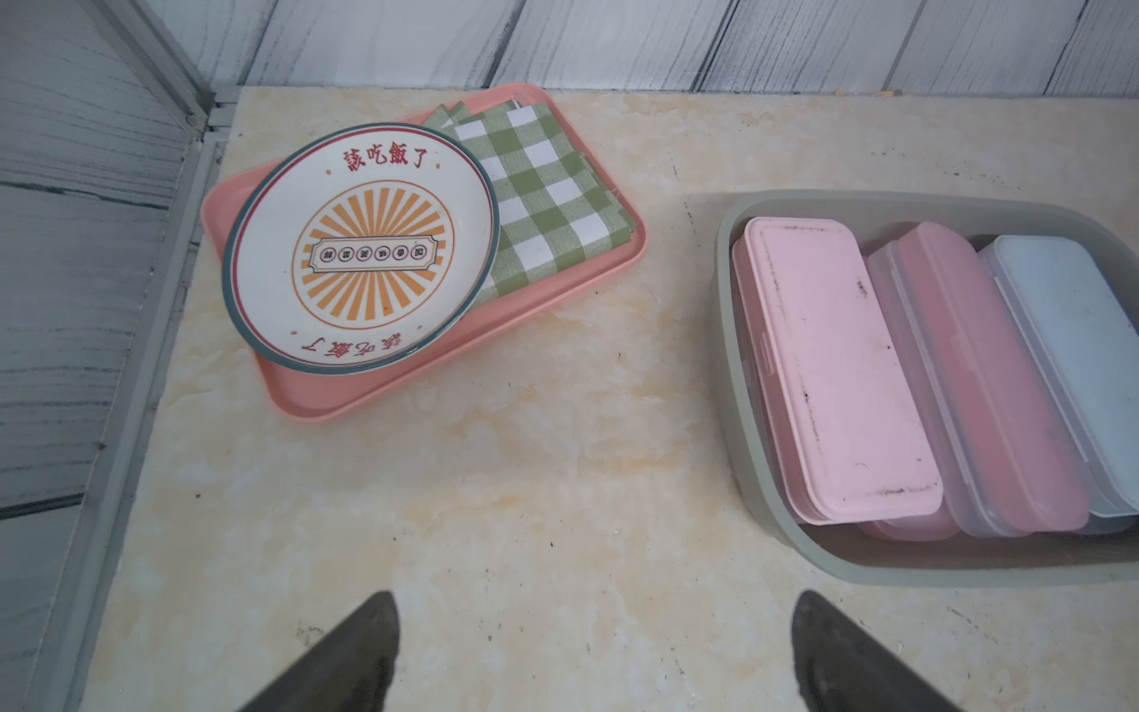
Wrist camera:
[INFO] estimated depth of the storage box located at 733,369 (inches): 9
[INFO] distance camera to the pale pink pencil case located at 838,369 (inches): 10
[INFO] real length of the pale pink pencil case located at 838,369 (inches): 8
